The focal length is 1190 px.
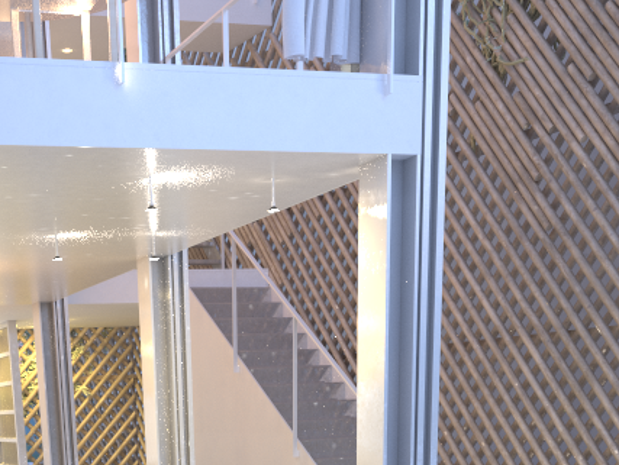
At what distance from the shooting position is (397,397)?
3.34m

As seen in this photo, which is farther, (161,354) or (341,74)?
(161,354)

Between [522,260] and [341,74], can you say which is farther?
[522,260]

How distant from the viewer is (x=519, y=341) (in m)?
5.63

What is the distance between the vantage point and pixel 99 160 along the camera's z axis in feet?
10.3

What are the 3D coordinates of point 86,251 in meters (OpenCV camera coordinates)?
(-0.80, 0.04, 4.76)

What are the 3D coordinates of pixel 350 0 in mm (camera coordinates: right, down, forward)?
(83, -488, 3429)

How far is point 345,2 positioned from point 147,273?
1839mm

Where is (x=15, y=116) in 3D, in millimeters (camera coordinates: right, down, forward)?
(-634, -238, 2933)

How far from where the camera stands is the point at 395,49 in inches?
135

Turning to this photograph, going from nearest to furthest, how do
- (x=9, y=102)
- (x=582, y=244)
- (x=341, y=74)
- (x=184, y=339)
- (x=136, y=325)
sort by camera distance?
(x=9, y=102) → (x=341, y=74) → (x=184, y=339) → (x=582, y=244) → (x=136, y=325)

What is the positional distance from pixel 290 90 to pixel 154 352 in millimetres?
1936

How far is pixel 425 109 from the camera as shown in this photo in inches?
132

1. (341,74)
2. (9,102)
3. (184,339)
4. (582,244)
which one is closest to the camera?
(9,102)

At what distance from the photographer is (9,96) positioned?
293cm

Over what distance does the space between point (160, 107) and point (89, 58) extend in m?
0.41

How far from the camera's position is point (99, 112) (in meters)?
3.02

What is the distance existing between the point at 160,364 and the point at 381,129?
198 cm

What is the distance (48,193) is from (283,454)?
2.82 metres

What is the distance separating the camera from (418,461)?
3266mm

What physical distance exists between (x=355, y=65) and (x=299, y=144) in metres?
0.36

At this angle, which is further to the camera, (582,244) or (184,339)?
(582,244)

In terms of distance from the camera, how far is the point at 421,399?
10.8 feet
